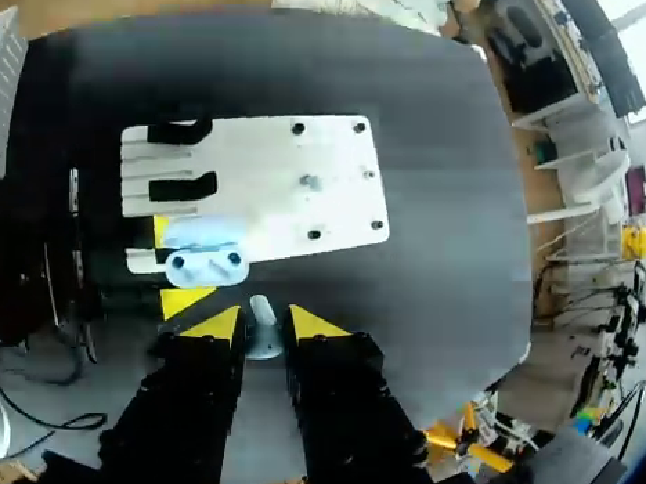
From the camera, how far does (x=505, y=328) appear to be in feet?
1.533

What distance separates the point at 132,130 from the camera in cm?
24.9

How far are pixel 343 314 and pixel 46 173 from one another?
39.1 centimetres

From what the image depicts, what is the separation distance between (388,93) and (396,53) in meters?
0.091

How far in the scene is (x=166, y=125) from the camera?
0.245m

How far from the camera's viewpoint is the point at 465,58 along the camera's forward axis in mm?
458

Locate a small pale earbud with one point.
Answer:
[259,338]

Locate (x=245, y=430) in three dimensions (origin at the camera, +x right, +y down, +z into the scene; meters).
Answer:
(-0.082, 0.237, 0.298)

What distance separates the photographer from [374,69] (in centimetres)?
36.9

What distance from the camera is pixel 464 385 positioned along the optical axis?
42.7 cm

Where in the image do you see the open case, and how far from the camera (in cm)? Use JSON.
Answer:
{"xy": [204, 264], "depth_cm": 16.0}

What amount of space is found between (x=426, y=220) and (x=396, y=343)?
0.169 m

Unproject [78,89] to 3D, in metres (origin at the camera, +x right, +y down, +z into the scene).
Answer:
(-0.292, -0.180, 0.224)

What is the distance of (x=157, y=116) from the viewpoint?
0.265m

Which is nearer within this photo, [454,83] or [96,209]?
[96,209]

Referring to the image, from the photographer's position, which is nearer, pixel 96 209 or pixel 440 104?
pixel 96 209

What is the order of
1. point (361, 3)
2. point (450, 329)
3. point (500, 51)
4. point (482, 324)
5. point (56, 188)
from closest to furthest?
1. point (56, 188)
2. point (450, 329)
3. point (482, 324)
4. point (361, 3)
5. point (500, 51)

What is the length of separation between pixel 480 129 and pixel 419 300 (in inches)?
12.76

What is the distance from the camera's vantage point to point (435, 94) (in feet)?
1.346
